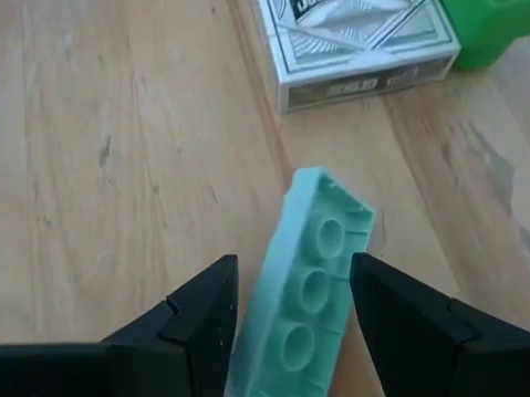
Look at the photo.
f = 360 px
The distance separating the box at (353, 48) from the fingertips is 3 in.
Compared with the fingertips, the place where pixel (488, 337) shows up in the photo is lower.
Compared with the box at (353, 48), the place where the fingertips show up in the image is lower.
